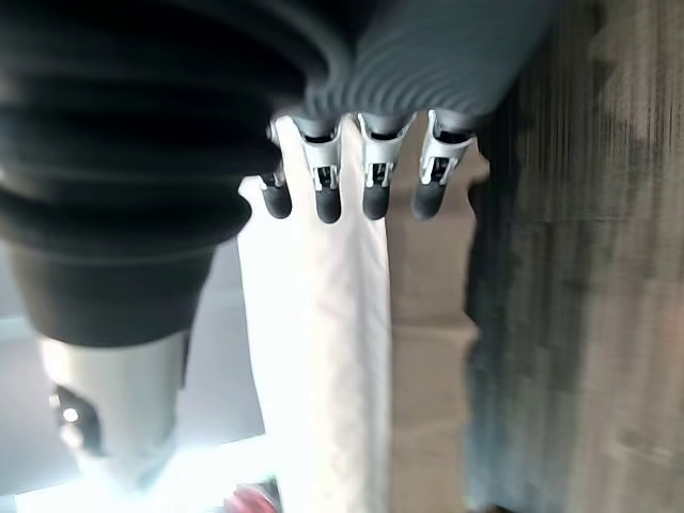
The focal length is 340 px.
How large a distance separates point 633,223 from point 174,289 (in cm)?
76.1

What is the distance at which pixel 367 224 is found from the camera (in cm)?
50.5

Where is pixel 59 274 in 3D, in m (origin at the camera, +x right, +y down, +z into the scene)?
(-0.051, 0.000, 0.064)

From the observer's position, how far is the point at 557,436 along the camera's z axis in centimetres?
75.8

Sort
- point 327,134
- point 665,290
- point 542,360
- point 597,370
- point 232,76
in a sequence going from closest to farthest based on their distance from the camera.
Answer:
1. point 232,76
2. point 327,134
3. point 665,290
4. point 597,370
5. point 542,360

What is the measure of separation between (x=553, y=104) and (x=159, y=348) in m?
0.86

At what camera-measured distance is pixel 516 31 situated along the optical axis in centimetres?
6.8

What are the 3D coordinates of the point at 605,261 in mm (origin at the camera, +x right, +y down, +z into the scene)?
(515, -23, 629)

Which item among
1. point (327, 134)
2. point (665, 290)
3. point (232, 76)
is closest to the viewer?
point (232, 76)

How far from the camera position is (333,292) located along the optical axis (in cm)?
52.3

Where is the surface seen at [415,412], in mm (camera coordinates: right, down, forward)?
(158, 250, 609)

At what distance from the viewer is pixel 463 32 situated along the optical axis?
6.6cm

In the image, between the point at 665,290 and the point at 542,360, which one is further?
the point at 542,360

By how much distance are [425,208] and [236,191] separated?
10.9 centimetres

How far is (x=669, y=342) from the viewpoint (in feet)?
1.81

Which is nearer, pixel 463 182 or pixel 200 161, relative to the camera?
pixel 200 161

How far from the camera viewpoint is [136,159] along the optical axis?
57 mm

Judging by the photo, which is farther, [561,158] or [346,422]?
[561,158]

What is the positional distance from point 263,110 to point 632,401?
2.724 ft

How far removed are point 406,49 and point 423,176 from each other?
8.1 cm

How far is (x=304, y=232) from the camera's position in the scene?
20.20 inches

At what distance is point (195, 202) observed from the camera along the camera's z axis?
0.220 ft

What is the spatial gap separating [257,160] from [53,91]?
3.4cm
